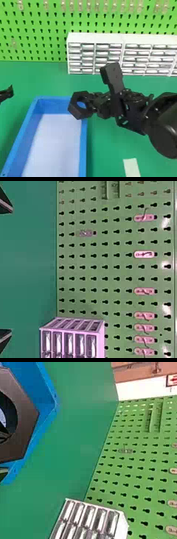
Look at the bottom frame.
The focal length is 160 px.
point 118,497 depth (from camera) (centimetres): 72.5
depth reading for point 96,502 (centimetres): 73.7
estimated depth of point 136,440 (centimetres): 91.2
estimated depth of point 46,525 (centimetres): 52.5
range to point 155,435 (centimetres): 89.2
